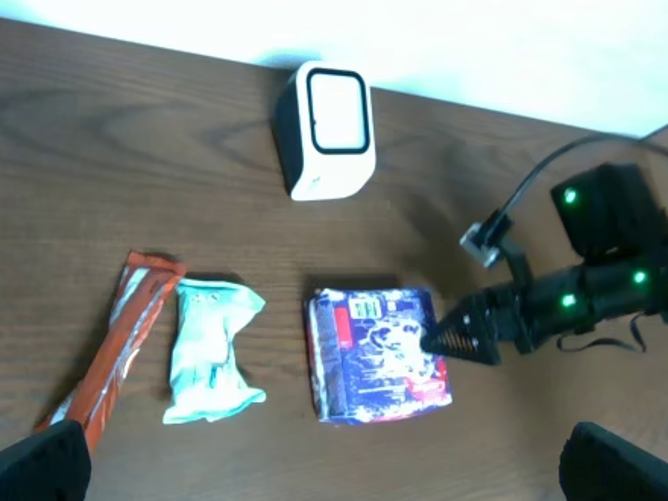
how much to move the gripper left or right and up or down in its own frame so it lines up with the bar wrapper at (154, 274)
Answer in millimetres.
143 mm to the left, then 110 mm down
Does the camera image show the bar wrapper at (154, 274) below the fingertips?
no
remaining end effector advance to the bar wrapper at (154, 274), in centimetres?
approx. 30.1 cm
